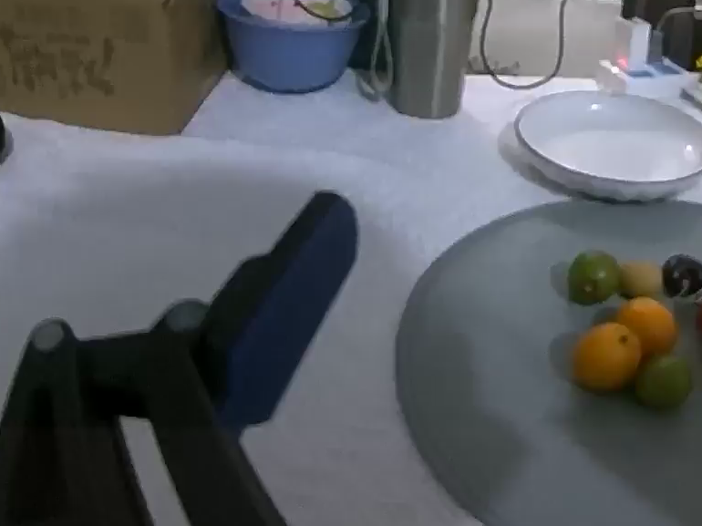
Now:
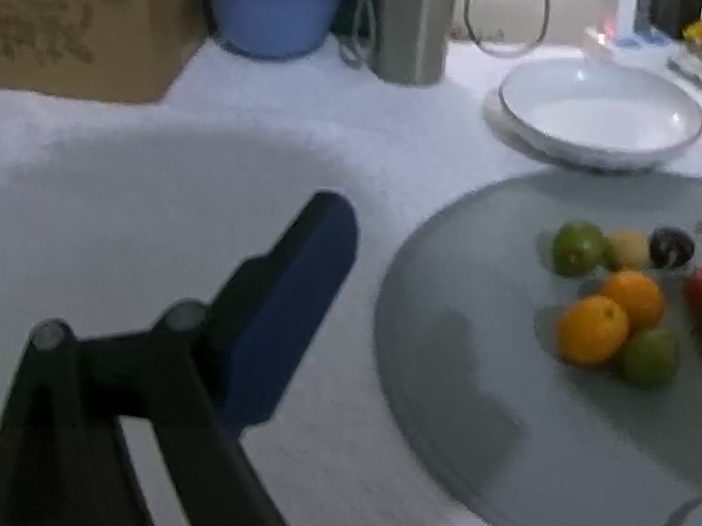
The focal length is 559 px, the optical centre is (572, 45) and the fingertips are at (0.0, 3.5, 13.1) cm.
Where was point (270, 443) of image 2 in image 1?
[290, 464]
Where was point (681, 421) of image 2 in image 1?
[693, 442]
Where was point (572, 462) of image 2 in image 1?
[586, 481]
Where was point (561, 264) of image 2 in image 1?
[576, 293]
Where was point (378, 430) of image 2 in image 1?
[397, 454]
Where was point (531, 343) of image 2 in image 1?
[547, 369]
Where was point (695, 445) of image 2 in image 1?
out of view
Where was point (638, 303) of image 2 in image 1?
[652, 329]
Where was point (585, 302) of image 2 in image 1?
[600, 329]
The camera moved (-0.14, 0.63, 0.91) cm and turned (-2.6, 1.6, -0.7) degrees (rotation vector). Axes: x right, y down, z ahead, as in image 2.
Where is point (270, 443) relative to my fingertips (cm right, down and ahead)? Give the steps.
Same point in image 1: (290, 464)
Lens distortion: too large to triangulate
Depth by eye ≈ 16.2 cm
Right of the camera ≈ -12.6 cm
Down from the camera ≈ 16.6 cm
From the fingertips = (right, down, depth) - fingertips = (-12.6, 16.6, 16.2) - (0.0, 3.5, 13.1) = (-12.6, 13.1, 3.1) cm
Between the fingers? no
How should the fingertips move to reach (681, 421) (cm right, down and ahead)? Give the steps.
Same point in image 1: (693, 442)
Lens distortion: too large to triangulate
Depth by eye ≈ 21.3 cm
Right of the camera ≈ 5.0 cm
Down from the camera ≈ 17.5 cm
From the fingertips = (right, down, depth) - fingertips = (5.0, 17.5, 21.3) - (0.0, 3.5, 13.1) = (5.0, 14.0, 8.2) cm
Between the fingers? no
